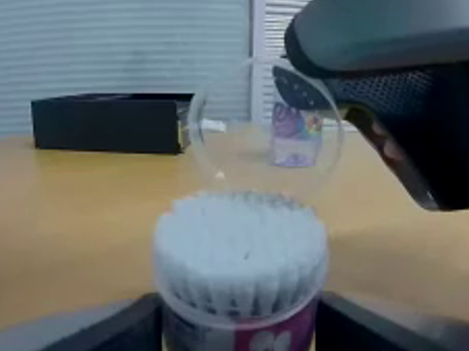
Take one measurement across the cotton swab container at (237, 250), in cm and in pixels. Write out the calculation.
Physical size ≈ 4.8 cm
Edge pixels: (154, 238), (327, 257)
Apparent size = √((327 - 154)² + (257 - 238)²) = 174 px
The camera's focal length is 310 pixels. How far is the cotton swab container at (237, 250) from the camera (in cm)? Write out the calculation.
Depth = focal length · physical size / apparent size = 310 · 4.8 / 174 = 8.6 cm
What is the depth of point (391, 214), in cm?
28.0
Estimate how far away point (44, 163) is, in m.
0.411
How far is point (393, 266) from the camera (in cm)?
19.8
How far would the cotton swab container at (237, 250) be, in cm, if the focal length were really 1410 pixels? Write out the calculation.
Depth = focal length · physical size / apparent size = 1410 · 4.8 / 174 = 38.9 cm
